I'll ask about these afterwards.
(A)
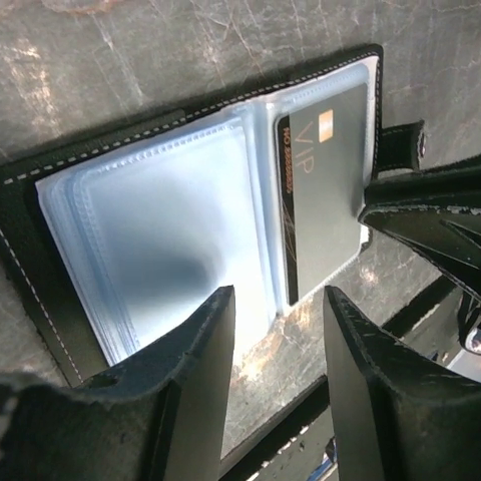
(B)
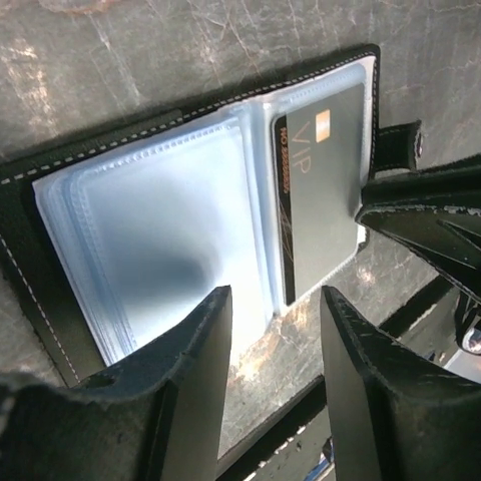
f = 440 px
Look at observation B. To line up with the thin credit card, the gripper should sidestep right.
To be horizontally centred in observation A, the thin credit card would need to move left.
